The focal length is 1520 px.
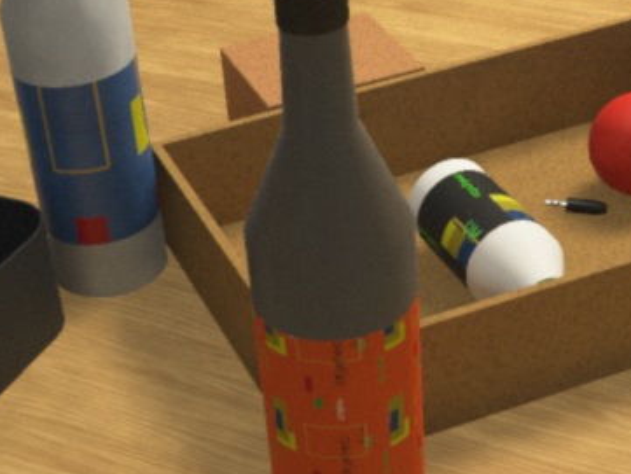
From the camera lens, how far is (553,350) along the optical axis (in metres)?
0.839

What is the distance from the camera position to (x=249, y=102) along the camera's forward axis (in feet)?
3.555

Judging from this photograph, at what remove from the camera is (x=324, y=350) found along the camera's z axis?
2.187ft

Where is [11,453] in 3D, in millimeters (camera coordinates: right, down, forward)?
(-171, 122, 846)

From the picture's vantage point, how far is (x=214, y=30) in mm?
1288

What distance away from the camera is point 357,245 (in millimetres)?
644

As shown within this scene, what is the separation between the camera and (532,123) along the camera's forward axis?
3.560 ft

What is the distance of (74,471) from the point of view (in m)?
0.830

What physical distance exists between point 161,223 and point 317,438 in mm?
322

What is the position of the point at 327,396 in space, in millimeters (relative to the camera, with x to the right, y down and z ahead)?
(6, 71, 680)

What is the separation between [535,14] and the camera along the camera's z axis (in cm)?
126.5
